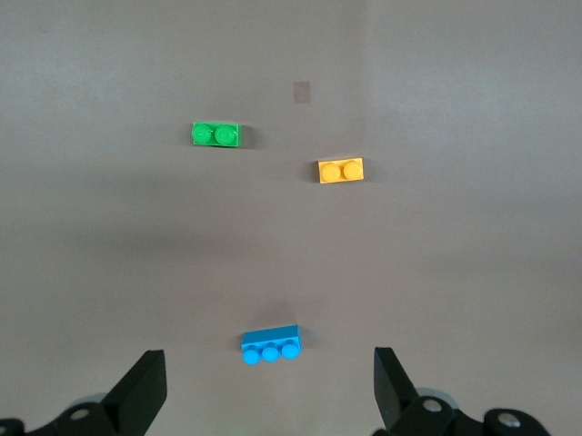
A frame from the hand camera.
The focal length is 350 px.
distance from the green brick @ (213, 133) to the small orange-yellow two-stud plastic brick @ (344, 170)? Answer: 0.188 metres
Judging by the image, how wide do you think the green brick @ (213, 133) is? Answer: 0.031 metres
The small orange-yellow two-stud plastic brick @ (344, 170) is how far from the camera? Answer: 0.496 metres
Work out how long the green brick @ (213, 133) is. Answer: 0.065 metres
